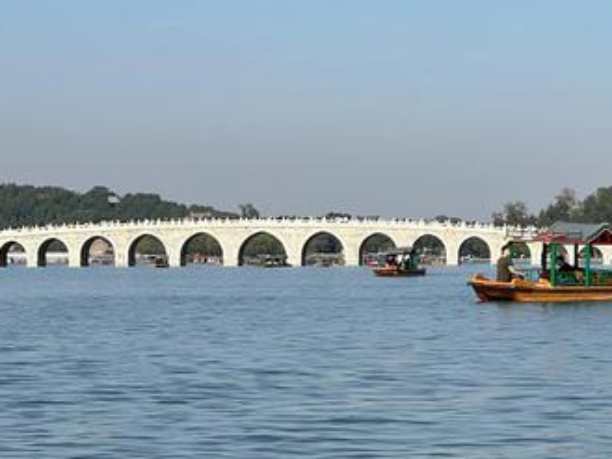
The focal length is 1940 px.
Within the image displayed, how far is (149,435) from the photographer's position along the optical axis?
22.3 m

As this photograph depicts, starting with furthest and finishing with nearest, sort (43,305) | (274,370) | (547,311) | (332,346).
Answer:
(43,305)
(547,311)
(332,346)
(274,370)

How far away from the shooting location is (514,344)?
1657 inches

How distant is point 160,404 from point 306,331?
77.1ft

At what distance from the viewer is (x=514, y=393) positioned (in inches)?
1104

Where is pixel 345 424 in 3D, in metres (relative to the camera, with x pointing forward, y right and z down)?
(23.29, 0.47, 2.35)

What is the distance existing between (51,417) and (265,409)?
9.24ft

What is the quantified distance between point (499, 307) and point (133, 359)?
29.0 m

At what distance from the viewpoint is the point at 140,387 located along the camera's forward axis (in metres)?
30.6

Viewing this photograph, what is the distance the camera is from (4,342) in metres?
46.5

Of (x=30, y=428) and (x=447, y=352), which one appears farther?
(x=447, y=352)

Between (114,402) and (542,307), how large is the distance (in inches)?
1509

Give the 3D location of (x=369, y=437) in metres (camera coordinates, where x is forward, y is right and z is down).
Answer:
(21.49, 0.70, 2.31)

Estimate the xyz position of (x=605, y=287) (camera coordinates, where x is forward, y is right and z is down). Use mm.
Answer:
(66034, 10263, 1978)

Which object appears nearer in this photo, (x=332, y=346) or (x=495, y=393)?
(x=495, y=393)

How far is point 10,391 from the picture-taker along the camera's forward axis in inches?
1182

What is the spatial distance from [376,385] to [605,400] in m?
4.42

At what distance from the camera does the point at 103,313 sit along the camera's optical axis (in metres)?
67.6

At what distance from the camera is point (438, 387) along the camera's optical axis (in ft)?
96.2

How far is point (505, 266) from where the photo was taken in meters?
68.5

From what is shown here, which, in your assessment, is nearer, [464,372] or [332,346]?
[464,372]

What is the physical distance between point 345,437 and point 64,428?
377 cm

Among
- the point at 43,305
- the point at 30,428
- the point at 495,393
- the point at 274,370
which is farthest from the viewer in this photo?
the point at 43,305
